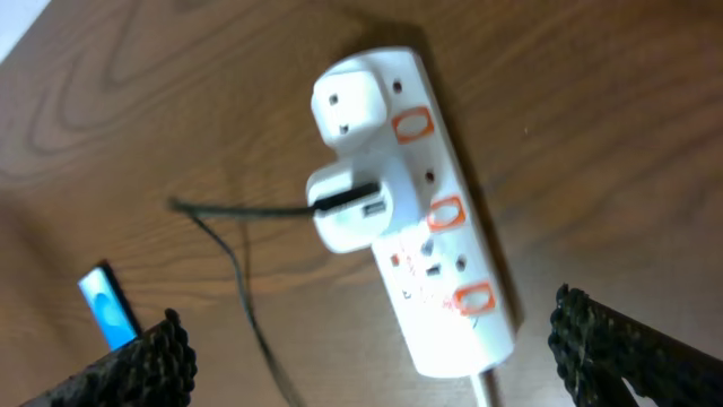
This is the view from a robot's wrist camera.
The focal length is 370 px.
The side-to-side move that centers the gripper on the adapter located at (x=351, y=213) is 4 millimeters left.
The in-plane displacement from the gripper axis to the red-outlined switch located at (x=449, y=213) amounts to 52 millimeters right and 24 millimeters down.
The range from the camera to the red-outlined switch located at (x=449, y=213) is 214 millimeters.
